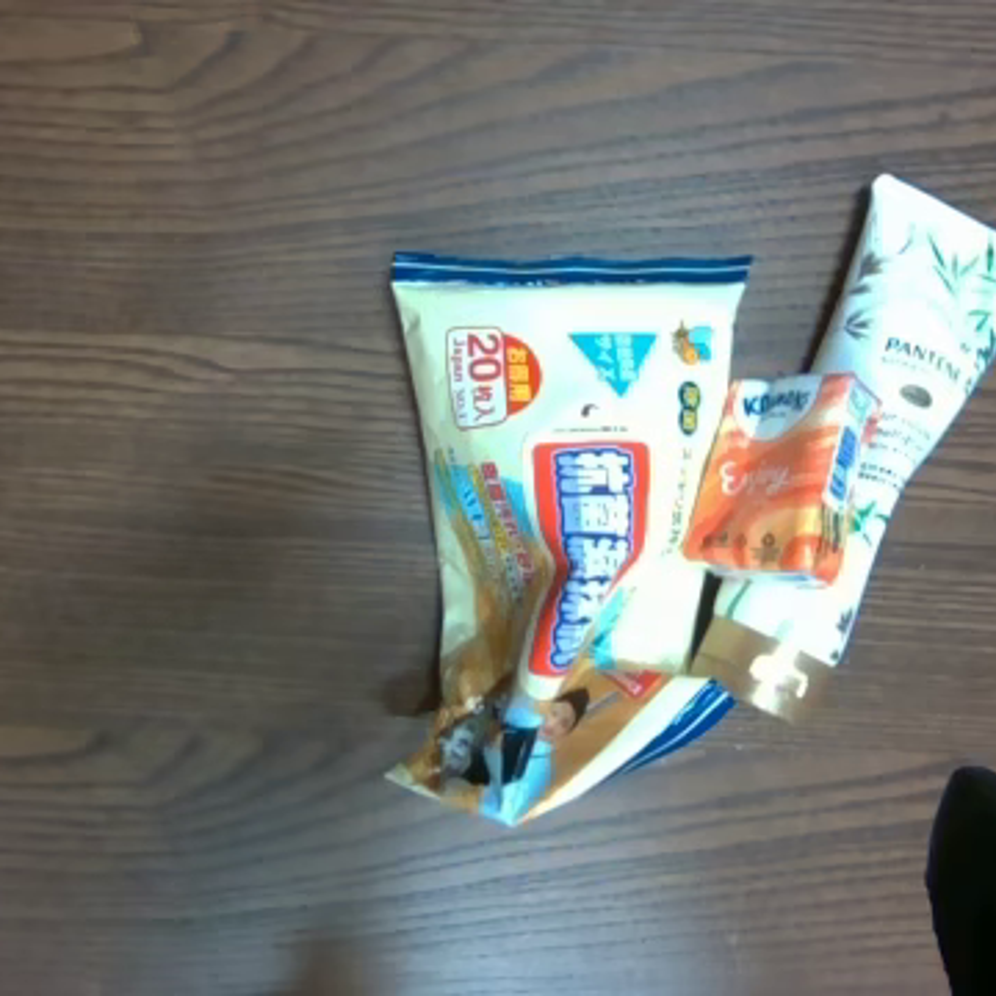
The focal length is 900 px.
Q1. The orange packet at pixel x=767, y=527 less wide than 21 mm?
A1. no

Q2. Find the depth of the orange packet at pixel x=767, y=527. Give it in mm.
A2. I'd say 329 mm.

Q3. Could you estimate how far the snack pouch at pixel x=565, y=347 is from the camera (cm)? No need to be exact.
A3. I'd estimate 33 cm.

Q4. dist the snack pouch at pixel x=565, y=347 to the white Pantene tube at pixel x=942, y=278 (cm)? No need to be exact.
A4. Roughly 15 cm in a straight line.

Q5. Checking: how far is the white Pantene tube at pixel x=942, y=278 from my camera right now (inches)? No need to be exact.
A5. Its depth is about 13 in.

